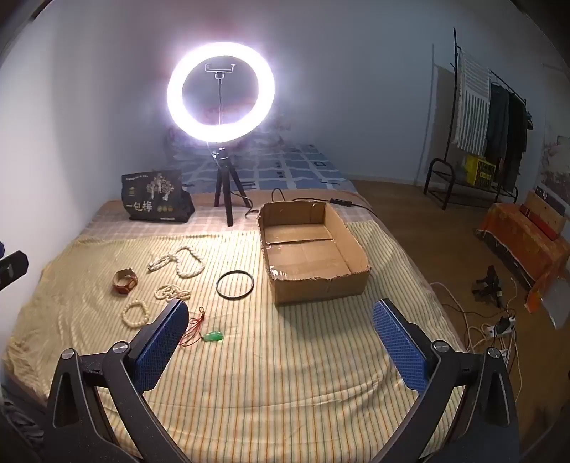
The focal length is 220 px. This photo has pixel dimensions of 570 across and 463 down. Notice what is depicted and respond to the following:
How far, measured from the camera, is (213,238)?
49.8cm

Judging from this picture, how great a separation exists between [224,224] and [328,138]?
1.48 meters

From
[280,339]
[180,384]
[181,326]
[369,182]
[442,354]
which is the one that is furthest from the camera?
[369,182]

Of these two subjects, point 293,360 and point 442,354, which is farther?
point 293,360

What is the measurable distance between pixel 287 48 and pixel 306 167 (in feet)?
3.63

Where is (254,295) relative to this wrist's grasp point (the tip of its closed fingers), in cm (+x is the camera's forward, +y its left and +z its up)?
(23.7, 4.6, -6.4)

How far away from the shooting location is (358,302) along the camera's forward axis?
0.35 metres

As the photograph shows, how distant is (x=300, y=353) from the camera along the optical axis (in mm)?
278

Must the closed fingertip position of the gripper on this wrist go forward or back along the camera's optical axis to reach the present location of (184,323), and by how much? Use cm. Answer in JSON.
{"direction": "back", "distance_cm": 3.2}

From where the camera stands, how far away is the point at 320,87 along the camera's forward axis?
1.42 meters

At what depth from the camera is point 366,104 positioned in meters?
1.50

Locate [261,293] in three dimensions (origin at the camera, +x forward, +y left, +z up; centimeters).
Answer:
(36.9, 3.2, -9.8)

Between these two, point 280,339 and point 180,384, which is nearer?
point 180,384

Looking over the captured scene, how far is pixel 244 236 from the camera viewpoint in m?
0.51

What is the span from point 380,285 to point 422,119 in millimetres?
2017

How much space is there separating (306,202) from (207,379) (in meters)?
0.43

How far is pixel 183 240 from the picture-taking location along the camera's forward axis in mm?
494

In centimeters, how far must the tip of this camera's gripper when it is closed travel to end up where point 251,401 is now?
19.5

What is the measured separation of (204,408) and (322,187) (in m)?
0.79

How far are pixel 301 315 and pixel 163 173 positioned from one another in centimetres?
49.9

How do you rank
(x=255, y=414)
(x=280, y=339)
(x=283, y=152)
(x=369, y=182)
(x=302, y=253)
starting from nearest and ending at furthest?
(x=255, y=414) → (x=280, y=339) → (x=302, y=253) → (x=283, y=152) → (x=369, y=182)

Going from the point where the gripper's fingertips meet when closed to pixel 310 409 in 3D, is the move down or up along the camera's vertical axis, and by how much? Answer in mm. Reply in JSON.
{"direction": "down", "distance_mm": 177}

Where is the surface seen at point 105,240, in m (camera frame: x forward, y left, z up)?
(0.482, 0.499, -0.010)

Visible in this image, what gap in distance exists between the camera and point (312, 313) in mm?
334

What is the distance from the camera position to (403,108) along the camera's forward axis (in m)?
1.49

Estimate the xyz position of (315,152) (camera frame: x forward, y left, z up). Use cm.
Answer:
(137.4, -23.6, 55.8)
